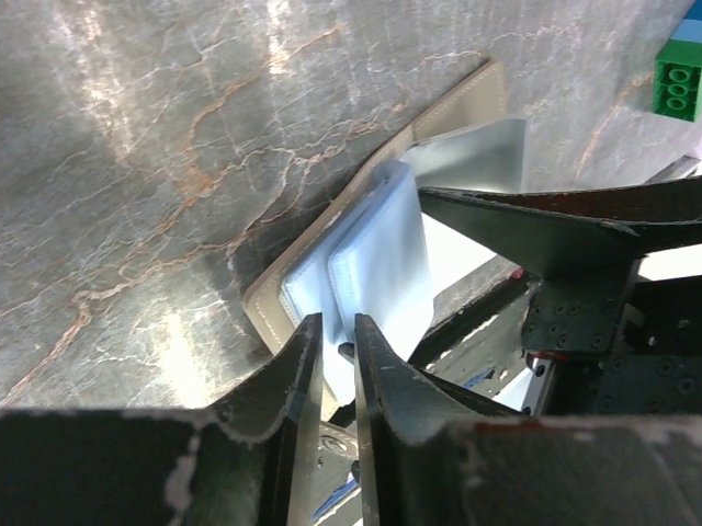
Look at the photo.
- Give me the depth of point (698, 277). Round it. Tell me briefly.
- About 18 centimetres from the camera.
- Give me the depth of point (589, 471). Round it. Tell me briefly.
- About 3 centimetres from the camera.
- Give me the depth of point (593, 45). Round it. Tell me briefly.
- About 28 centimetres from the camera.
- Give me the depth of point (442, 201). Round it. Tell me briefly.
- About 20 centimetres from the camera.
